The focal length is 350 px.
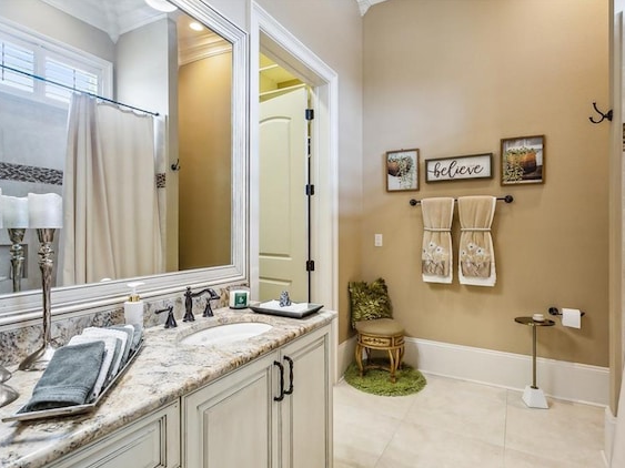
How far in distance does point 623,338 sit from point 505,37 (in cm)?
228

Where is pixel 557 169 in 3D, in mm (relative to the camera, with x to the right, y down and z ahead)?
(1787, -472, 2548)

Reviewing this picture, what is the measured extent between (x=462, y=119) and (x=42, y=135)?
2.79m

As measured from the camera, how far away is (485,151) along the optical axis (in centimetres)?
277

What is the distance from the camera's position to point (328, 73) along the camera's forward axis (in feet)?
8.89

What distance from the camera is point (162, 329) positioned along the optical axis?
133 cm

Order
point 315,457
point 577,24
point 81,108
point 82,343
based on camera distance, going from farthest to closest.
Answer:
1. point 577,24
2. point 315,457
3. point 81,108
4. point 82,343

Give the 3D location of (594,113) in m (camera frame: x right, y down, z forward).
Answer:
(1.97, -0.84, 2.45)

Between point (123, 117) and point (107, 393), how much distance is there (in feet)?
3.31

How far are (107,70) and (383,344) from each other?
242cm

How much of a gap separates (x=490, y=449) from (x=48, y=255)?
233 cm

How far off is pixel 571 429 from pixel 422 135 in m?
2.32

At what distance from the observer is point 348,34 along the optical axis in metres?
3.03

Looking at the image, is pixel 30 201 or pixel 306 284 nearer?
pixel 30 201

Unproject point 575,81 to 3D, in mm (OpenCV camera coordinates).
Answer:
(1874, -1086, 2492)

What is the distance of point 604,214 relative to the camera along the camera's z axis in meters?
2.42

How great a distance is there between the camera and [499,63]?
8.99ft

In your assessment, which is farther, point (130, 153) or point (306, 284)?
point (306, 284)

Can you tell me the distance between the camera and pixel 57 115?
1.13m

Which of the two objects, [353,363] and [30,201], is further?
[353,363]

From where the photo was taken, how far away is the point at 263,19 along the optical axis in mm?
2002

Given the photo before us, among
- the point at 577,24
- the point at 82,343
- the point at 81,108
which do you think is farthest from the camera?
the point at 577,24

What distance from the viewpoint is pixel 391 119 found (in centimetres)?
314
